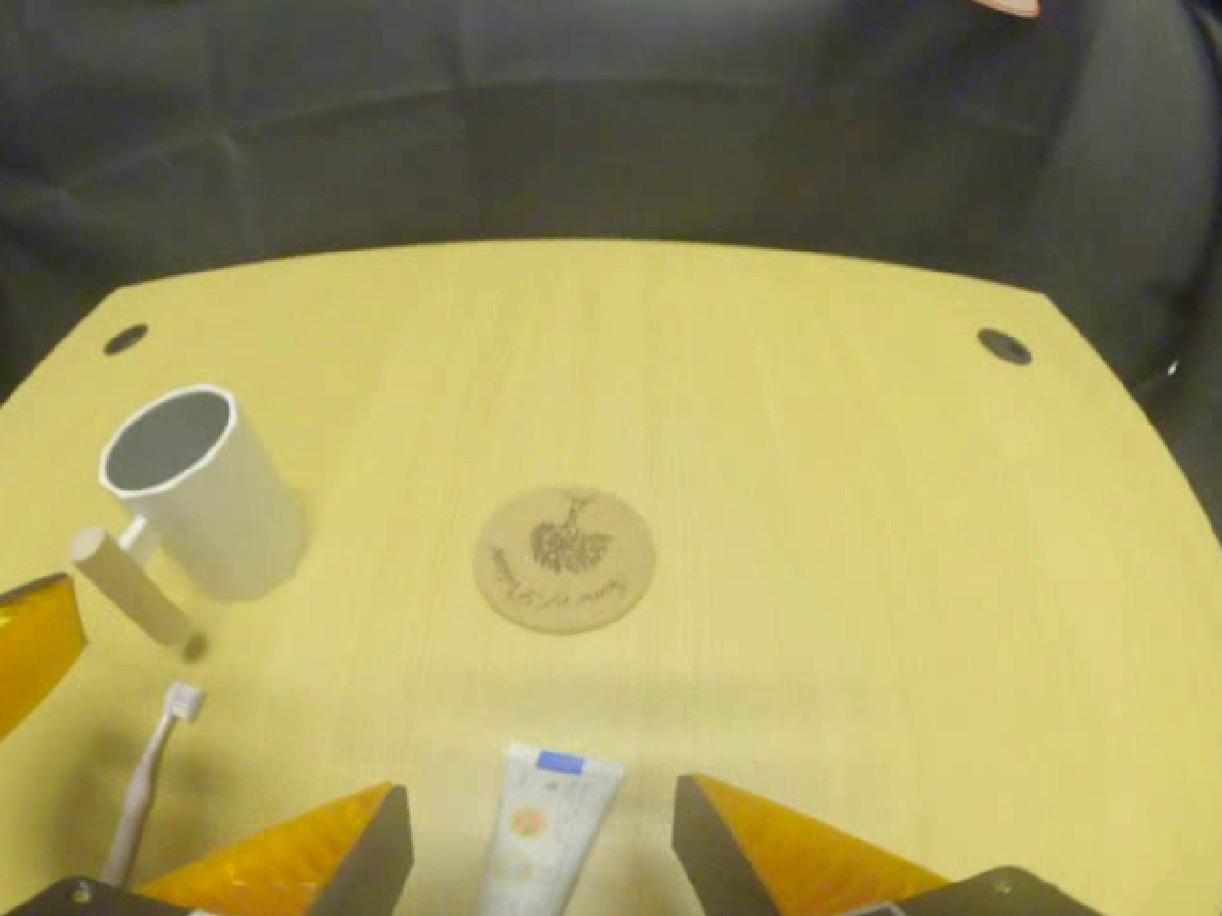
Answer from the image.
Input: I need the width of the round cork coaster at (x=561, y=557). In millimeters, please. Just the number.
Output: 94
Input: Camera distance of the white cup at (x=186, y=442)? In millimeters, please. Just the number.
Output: 280
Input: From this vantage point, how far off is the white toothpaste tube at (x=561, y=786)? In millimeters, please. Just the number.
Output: 221
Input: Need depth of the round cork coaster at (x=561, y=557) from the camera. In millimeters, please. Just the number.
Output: 318
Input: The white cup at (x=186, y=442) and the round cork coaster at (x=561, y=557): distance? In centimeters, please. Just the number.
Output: 21.1
